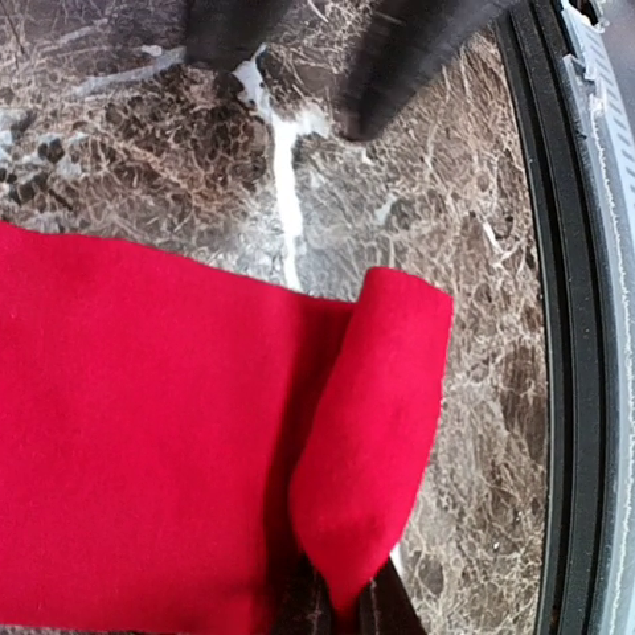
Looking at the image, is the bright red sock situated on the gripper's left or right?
left
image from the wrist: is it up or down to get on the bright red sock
up
